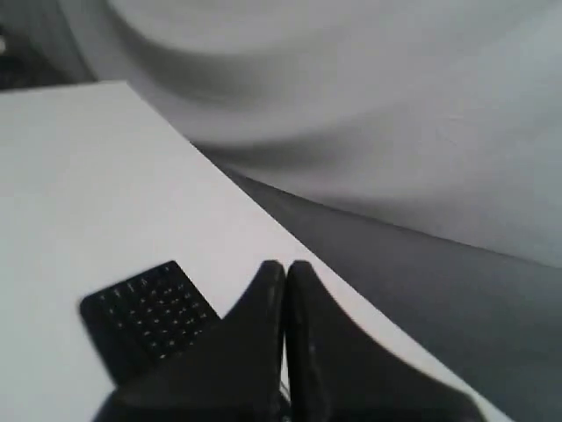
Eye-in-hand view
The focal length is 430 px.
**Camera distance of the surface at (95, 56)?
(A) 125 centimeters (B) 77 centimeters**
(A)

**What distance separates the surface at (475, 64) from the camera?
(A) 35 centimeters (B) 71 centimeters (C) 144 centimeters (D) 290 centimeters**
(B)

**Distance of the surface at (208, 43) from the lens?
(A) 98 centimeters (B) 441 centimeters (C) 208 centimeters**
(A)

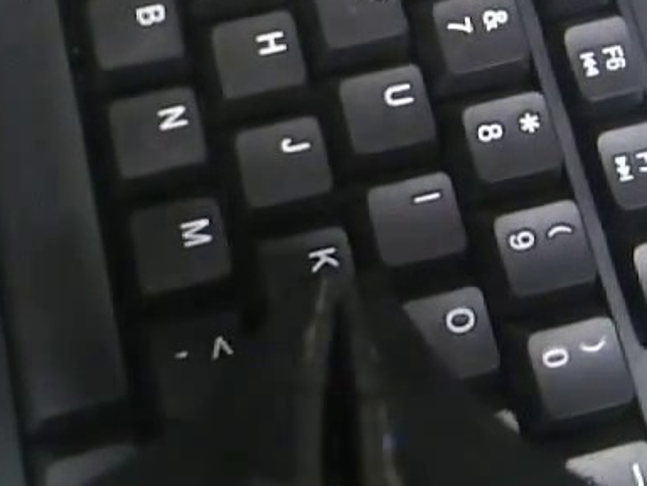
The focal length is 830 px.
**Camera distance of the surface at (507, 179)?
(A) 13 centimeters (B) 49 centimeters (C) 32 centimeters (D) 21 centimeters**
(A)

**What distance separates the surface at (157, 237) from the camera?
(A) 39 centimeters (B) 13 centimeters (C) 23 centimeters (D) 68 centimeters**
(B)

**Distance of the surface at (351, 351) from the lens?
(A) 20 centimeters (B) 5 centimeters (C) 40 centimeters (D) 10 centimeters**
(D)

